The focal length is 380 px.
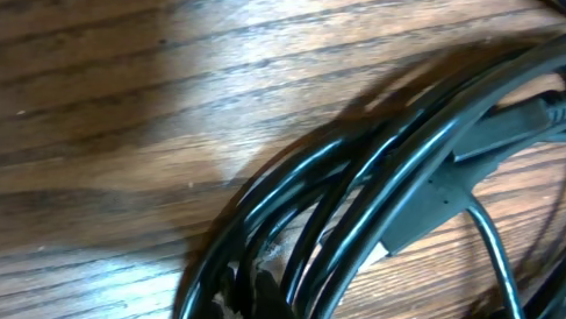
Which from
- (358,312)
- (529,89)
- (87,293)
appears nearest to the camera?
(87,293)

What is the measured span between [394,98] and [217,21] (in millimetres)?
50

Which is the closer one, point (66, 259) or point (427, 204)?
point (66, 259)

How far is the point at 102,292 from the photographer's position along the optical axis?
9.0 centimetres

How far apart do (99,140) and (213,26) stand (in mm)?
32

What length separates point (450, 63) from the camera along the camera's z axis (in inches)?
3.96

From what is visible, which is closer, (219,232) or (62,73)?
(62,73)

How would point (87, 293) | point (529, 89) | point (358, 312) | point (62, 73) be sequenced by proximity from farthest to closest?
point (358, 312)
point (529, 89)
point (87, 293)
point (62, 73)

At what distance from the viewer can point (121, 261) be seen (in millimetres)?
88

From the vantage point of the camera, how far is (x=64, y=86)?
67 millimetres

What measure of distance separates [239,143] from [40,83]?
1.65 inches

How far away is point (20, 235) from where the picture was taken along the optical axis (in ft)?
0.248

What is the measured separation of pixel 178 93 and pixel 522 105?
94mm

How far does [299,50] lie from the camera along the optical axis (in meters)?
0.082

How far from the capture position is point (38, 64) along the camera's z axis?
63 millimetres

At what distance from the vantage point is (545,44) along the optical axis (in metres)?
0.101

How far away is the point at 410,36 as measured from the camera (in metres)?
0.092

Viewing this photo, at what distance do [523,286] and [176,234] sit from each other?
153mm

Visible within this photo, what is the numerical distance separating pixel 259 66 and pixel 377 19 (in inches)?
1.15

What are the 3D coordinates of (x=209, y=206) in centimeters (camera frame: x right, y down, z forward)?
(-1.8, 1.1, 9.1)

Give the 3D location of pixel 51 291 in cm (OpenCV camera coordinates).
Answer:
(-5.4, 3.1, 8.4)

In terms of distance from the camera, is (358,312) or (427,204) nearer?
(427,204)

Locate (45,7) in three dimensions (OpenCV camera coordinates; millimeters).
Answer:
(-40, -26, 60)
